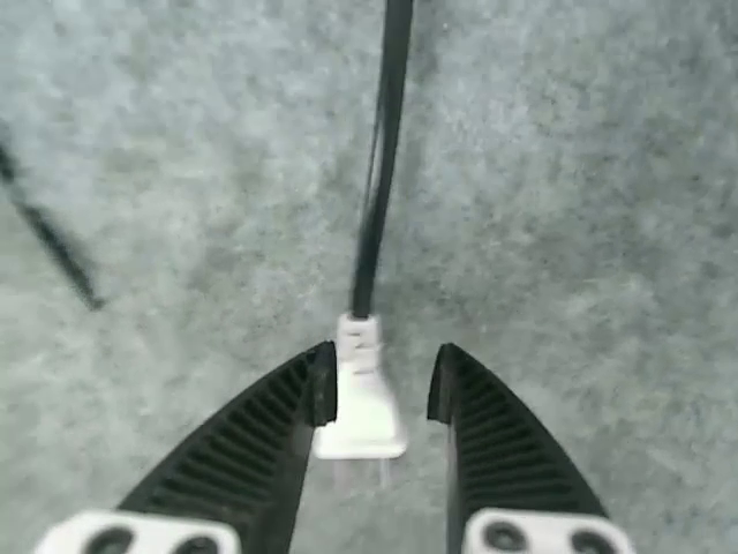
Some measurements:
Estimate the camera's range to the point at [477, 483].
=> 8.5 centimetres
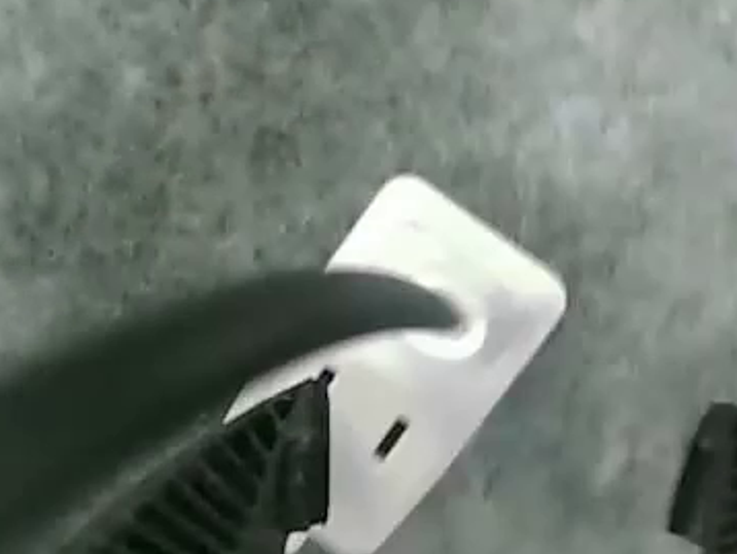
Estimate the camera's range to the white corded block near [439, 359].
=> 14.1 centimetres
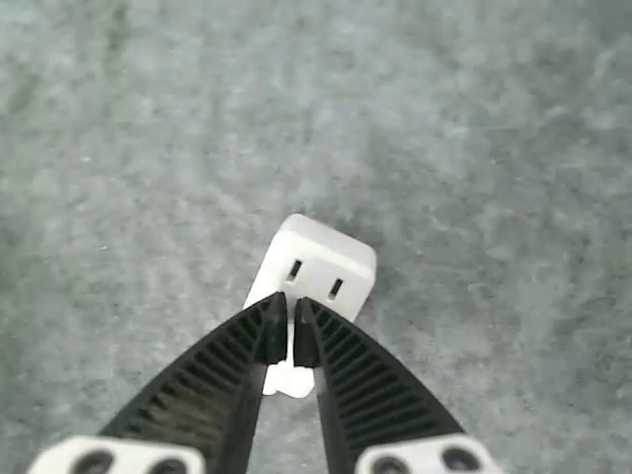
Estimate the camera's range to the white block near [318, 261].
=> 12.5 centimetres
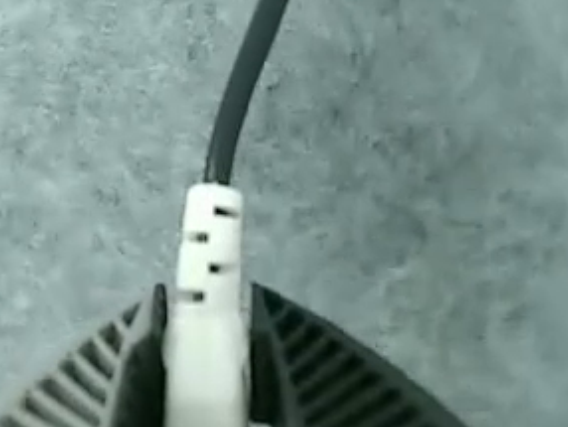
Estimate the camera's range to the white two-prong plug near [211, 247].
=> 12.1 centimetres
